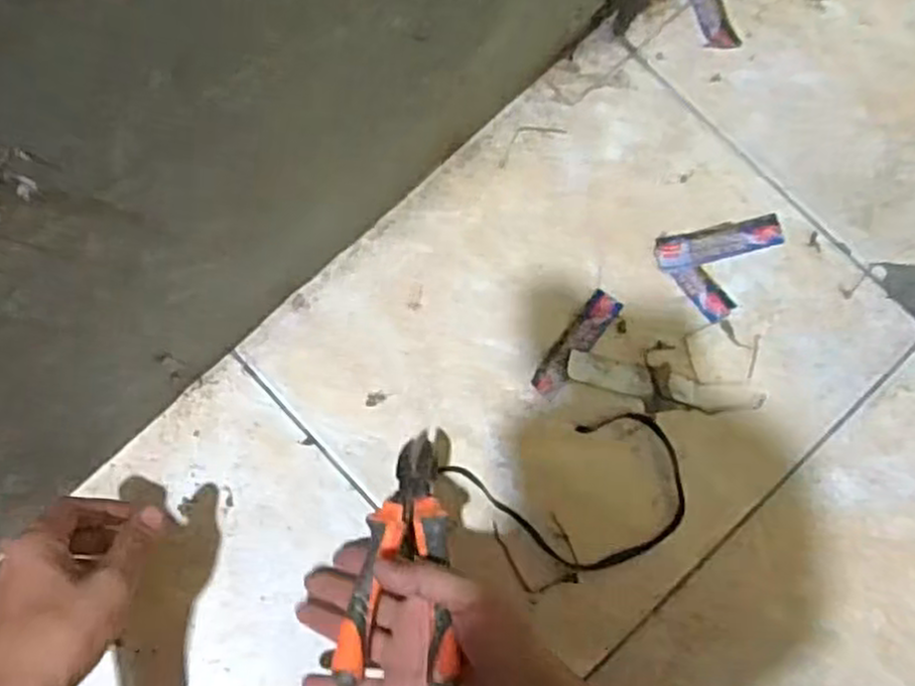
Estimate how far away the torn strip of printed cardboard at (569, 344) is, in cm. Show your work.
Opposite edges: (613, 297), (535, 389)
Physical span: about 8.9 cm
Apparent span = sqrt((613 - 535)^2 + (389 - 297)^2) = 121 px
Focal length: about 770 px
Depth = focal length * physical span / apparent span = 770 * 8.9 / 121 = 56.6 cm
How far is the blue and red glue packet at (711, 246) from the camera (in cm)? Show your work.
Opposite edges: (654, 257), (783, 230)
Physical span: about 10.1 cm
Apparent span = sqrt((783 - 654)^2 + (257 - 230)^2) = 132 px
Depth = focal length * physical span / apparent span = 770 * 10.1 / 132 = 58.9 cm
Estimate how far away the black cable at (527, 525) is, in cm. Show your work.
Opposite edges: (444, 476), (652, 416)
Physical span: about 15.4 cm
Apparent span = sqrt((652 - 444)^2 + (476 - 416)^2) = 216 px
Depth = focal length * physical span / apparent span = 770 * 15.4 / 216 = 54.9 cm
